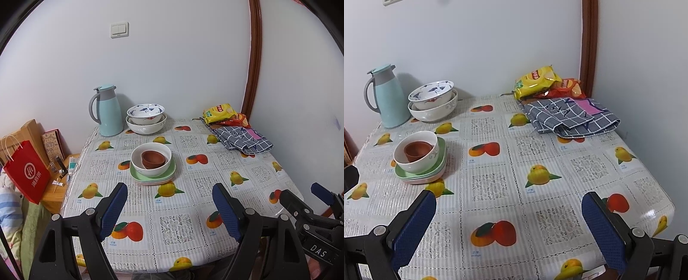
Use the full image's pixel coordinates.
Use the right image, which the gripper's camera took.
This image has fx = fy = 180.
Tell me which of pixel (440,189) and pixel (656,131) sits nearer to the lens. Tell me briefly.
The nearer one is pixel (440,189).
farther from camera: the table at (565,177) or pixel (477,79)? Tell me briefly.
The farther one is pixel (477,79).
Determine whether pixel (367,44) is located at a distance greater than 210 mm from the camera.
yes
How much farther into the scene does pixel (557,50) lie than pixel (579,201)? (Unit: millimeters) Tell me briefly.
Around 378 mm, I think.
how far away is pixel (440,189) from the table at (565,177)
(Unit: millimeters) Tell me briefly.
Roughly 289 mm in a straight line.
